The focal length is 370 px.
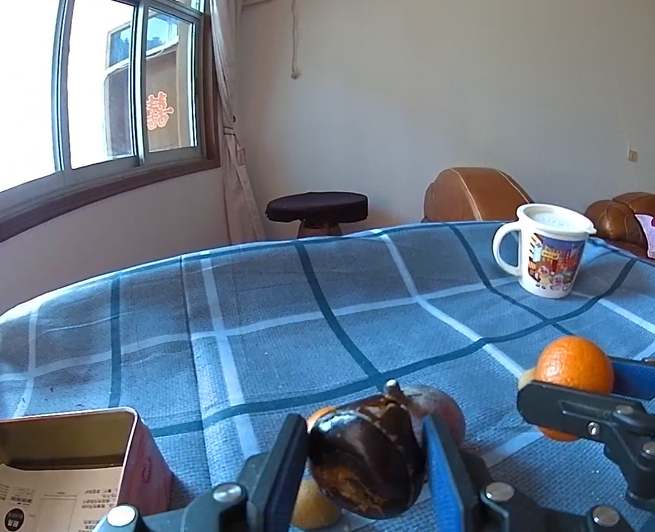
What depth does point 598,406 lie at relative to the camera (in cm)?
9.4

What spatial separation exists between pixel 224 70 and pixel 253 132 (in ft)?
1.781

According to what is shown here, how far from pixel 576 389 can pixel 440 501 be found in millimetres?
73

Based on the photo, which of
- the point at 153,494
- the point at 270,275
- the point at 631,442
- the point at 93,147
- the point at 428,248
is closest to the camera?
the point at 631,442

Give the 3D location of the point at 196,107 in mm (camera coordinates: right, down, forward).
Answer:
(-816, -1003, 2011)

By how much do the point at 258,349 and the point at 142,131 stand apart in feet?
5.548

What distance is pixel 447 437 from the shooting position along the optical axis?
0.092m

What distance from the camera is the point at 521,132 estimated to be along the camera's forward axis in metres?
2.108

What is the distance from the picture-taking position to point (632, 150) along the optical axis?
1.924 meters

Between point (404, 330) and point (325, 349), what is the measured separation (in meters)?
0.077

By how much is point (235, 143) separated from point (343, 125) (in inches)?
28.17

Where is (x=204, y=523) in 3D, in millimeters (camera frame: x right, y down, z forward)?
(-28, 52, 59)

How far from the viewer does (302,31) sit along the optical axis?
7.061 ft

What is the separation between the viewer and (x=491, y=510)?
6.0 cm

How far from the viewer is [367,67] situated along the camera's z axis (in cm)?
217.7

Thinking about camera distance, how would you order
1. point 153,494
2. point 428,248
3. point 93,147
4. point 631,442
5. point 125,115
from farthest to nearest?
point 125,115
point 93,147
point 428,248
point 153,494
point 631,442

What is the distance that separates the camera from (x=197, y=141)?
2084mm

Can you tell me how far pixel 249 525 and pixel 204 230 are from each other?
2.193 metres

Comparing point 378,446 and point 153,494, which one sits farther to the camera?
point 153,494

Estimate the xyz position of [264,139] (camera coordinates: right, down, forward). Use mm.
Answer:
(-448, -901, 2441)

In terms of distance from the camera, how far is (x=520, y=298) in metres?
0.382

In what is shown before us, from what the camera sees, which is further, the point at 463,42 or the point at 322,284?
the point at 463,42
